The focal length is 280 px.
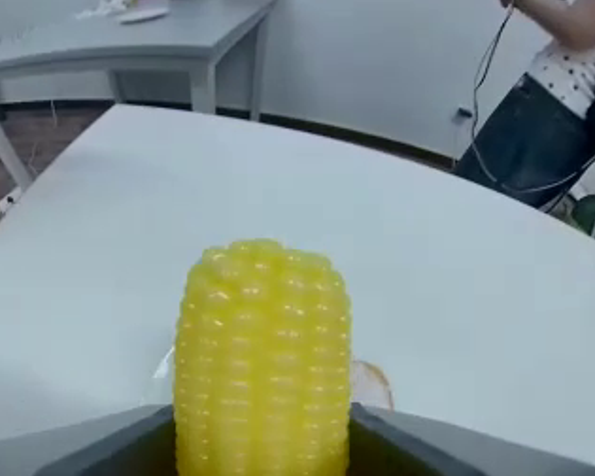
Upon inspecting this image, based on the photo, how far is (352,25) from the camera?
4.189 ft

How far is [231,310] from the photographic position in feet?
0.217

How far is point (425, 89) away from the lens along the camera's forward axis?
1.474 meters

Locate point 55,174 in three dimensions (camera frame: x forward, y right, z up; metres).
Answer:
(0.270, -0.286, 0.083)

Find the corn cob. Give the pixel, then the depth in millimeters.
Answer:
(257, 407), 61 millimeters

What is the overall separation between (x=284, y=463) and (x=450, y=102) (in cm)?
188.5

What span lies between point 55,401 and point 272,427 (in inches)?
7.89

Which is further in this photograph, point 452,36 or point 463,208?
point 452,36

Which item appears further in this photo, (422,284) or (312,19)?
(312,19)

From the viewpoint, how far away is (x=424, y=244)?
0.293 meters

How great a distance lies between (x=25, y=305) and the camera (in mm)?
178

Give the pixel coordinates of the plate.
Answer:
(373, 388)

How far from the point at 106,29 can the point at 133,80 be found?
103.4 cm

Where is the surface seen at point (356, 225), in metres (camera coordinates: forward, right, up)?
(0.292, 0.060, 0.013)

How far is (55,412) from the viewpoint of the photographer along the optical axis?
0.456 feet

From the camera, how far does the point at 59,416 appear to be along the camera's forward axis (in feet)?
0.454

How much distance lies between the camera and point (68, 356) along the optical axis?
16.5cm

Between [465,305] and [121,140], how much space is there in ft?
1.433
